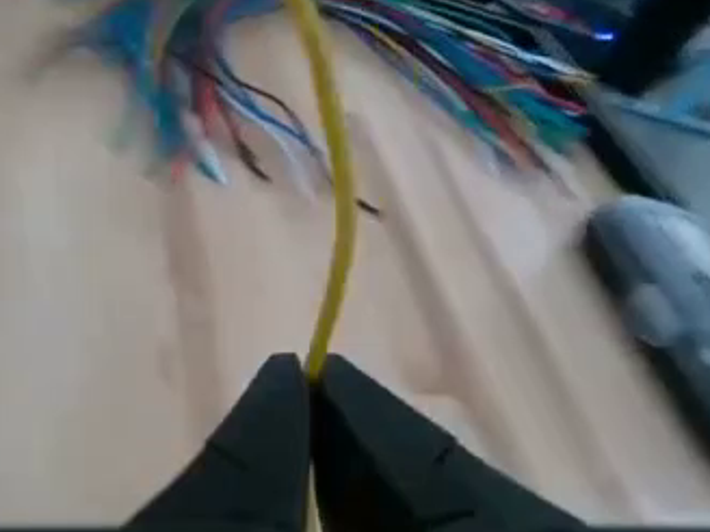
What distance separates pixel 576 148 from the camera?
49.6 centimetres

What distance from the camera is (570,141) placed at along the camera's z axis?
49.2 centimetres

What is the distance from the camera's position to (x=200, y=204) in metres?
0.286

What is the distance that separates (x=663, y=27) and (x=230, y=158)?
316.0 cm

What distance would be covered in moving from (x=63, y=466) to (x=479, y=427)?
15.6 centimetres

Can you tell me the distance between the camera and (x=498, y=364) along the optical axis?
30.7cm

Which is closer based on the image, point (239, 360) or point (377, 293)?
point (239, 360)

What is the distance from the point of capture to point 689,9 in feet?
9.868

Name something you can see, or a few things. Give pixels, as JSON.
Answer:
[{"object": "yellow cord", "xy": [325, 321]}]

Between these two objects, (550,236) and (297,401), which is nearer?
(297,401)

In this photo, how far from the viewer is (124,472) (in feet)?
0.634

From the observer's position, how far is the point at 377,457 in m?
0.072

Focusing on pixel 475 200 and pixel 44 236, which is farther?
pixel 475 200

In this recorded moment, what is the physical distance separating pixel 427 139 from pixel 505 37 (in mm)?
163

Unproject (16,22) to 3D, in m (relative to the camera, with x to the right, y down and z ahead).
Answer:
(-0.159, -0.115, 0.309)

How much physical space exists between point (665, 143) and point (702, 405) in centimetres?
296.9

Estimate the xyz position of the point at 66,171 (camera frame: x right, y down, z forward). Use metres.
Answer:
(-0.113, -0.037, 0.262)

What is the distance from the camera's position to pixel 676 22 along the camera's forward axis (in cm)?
304.2
